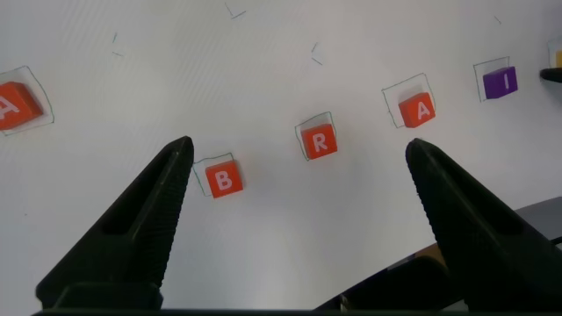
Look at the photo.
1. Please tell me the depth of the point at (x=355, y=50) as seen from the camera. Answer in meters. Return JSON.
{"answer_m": 0.295}
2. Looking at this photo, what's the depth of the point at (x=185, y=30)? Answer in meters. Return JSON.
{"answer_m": 0.258}
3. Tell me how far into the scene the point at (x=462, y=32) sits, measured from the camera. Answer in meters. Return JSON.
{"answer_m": 0.320}
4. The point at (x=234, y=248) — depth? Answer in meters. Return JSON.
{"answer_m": 0.299}
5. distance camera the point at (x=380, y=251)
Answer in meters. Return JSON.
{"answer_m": 0.339}
